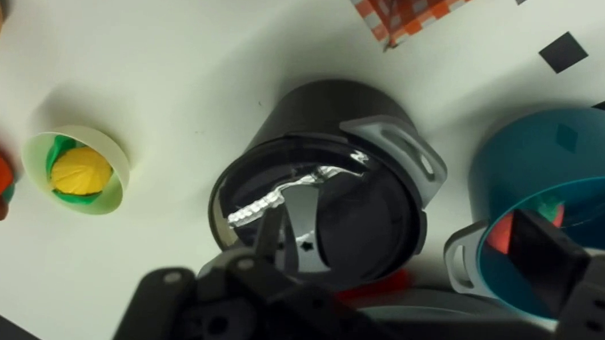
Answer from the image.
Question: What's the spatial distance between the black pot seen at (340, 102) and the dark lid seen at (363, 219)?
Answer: approx. 6.6 centimetres

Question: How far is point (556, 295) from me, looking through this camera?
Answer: approx. 12.8 centimetres

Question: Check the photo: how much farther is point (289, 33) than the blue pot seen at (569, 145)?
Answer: approx. 4.2 centimetres

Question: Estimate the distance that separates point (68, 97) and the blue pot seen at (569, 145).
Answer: approx. 34.3 centimetres

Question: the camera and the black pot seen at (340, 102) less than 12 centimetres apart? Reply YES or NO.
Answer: NO

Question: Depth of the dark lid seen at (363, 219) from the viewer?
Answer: approx. 22.2 centimetres

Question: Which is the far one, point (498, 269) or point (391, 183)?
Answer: point (498, 269)

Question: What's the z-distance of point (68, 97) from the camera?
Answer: approx. 32.9 centimetres

